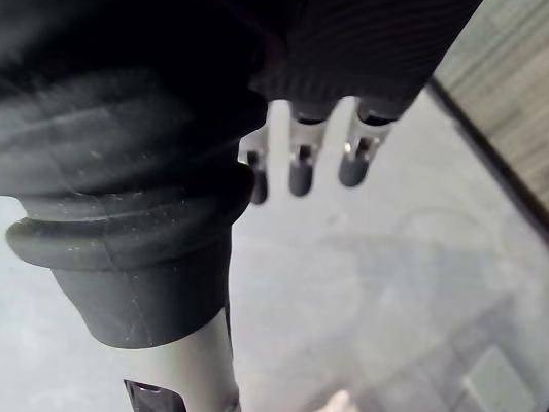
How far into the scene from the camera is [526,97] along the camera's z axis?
588 mm

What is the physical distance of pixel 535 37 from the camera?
0.56 m

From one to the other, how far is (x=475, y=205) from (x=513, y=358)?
0.939 ft

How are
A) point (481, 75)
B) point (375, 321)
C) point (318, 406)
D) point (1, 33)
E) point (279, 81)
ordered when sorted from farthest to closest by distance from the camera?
point (481, 75) → point (375, 321) → point (318, 406) → point (279, 81) → point (1, 33)

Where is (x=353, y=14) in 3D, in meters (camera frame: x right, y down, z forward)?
(0.017, -0.041, 0.070)

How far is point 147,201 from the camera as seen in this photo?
0.06 meters

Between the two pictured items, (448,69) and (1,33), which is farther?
(448,69)

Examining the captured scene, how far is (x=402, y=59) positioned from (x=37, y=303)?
1.080 ft

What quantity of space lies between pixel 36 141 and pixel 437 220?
0.59 metres

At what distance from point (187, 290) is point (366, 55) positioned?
0.07 meters

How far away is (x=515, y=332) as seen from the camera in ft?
1.59

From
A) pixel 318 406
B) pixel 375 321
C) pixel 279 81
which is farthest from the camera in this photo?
pixel 375 321

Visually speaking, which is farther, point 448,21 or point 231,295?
point 231,295

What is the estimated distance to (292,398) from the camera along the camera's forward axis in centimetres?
30.8

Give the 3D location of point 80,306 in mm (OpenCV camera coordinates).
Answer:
(-41, 21, 65)

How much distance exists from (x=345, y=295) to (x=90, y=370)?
11.29 inches

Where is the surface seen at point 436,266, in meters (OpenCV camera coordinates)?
(0.259, 0.097, 0.488)

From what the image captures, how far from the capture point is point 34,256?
0.179 ft

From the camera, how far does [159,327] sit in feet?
0.23

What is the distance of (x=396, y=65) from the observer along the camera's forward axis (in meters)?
0.09

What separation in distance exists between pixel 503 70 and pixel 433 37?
69.7 centimetres

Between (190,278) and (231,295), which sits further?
(231,295)

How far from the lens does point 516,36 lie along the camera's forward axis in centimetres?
57.8
